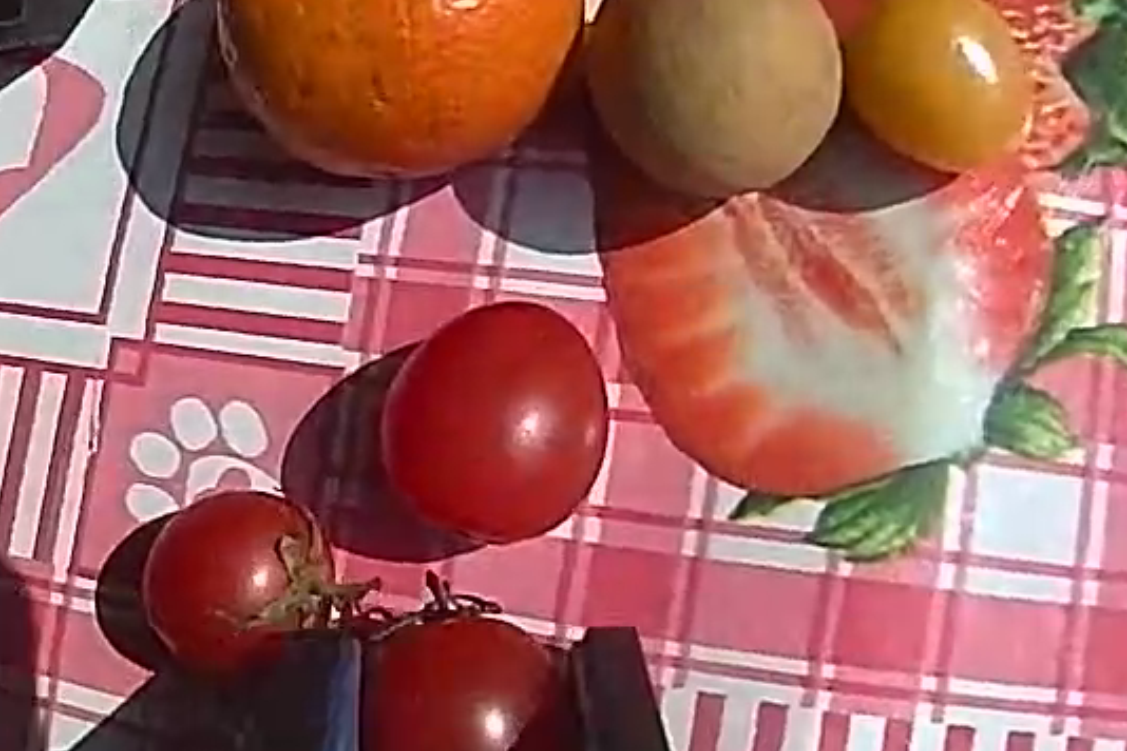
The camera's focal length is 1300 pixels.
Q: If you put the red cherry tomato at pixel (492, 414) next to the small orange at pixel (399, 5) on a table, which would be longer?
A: The small orange
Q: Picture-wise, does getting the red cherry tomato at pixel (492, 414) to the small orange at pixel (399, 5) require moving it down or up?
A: Up
